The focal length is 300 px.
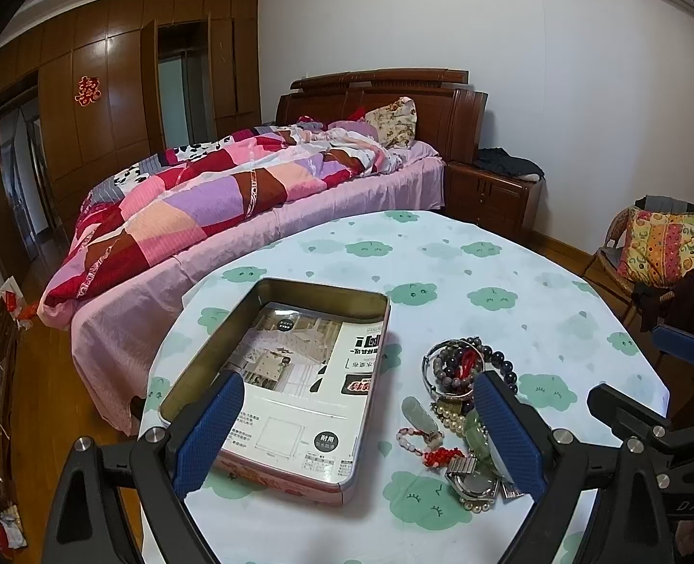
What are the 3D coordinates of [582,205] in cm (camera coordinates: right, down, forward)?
(145.8, -49.1, 135.5)

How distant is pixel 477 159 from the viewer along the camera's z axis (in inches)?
60.97

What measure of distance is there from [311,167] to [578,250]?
1.707 metres

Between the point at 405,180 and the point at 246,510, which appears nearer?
the point at 246,510

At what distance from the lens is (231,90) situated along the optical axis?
8.829 ft

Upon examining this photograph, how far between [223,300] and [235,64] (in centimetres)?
356.0

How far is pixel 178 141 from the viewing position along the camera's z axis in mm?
3139

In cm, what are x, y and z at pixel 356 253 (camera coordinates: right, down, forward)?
(1.4, -4.2, 44.3)

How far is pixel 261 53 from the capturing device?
267.6 centimetres

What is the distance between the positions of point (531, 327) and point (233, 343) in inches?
13.34

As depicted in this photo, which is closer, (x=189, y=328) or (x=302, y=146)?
(x=189, y=328)

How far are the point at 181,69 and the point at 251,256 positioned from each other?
13.441 feet

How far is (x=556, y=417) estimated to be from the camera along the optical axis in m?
0.200

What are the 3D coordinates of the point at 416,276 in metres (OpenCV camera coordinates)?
(0.094, -0.008, 0.397)

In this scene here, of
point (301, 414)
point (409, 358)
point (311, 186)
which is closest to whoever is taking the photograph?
point (301, 414)

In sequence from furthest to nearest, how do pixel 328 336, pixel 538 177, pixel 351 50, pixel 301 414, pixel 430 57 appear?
1. pixel 351 50
2. pixel 430 57
3. pixel 538 177
4. pixel 328 336
5. pixel 301 414

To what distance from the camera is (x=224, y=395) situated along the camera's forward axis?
9.3 centimetres

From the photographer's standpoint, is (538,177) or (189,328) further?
(538,177)

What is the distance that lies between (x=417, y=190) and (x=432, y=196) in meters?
0.157

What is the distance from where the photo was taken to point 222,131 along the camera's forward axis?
2.843 meters

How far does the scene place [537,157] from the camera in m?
1.445

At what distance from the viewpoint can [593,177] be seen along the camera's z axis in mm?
1230

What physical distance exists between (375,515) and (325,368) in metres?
0.147
